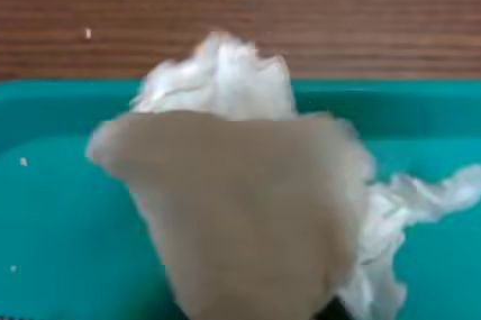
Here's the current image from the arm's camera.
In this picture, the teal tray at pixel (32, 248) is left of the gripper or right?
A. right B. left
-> B
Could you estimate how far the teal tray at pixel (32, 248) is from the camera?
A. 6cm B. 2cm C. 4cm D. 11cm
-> D
